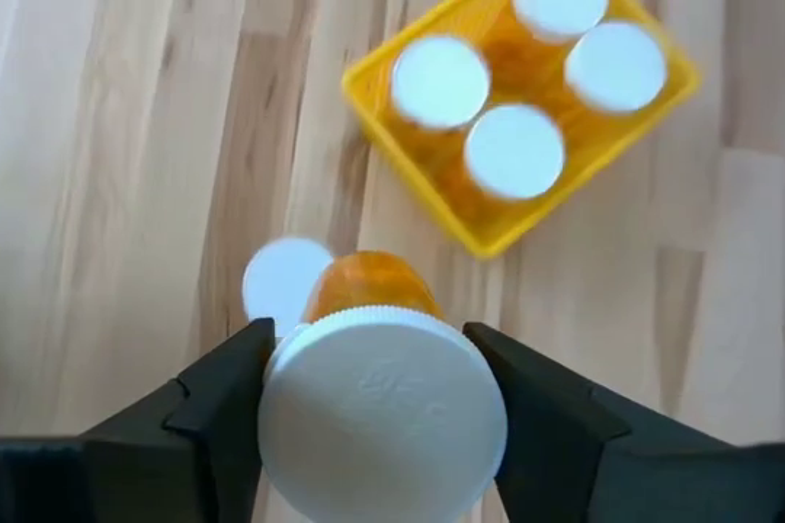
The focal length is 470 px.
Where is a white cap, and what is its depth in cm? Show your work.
Location: (383, 416)
Edges: (259, 414), (505, 414)
Size in pixels = 505 - 259 = 246 px
True size ≈ 4.2 cm
Distance = focal length * true size / size in pixels = 470 * 4.2 / 246 = 8.0 cm
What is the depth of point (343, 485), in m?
0.08
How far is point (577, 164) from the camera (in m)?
0.23
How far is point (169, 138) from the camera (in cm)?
27.5
